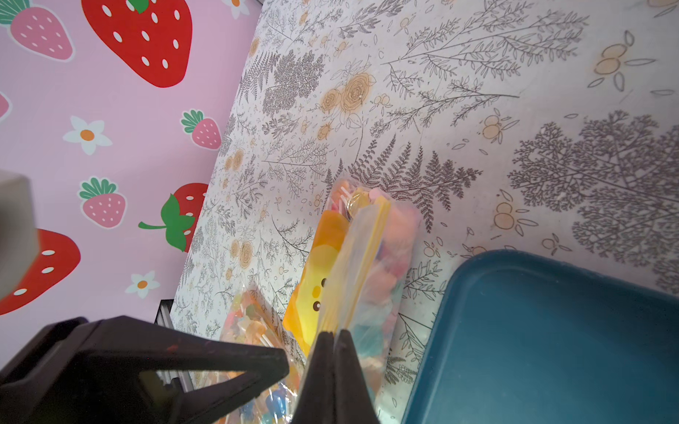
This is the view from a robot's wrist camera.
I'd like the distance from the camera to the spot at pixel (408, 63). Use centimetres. about 23.6 centimeters
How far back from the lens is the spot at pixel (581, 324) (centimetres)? about 12.9 centimeters
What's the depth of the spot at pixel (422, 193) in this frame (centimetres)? about 20.4 centimeters
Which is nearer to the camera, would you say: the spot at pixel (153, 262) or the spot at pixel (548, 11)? the spot at pixel (548, 11)
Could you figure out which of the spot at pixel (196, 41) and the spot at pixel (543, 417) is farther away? the spot at pixel (196, 41)
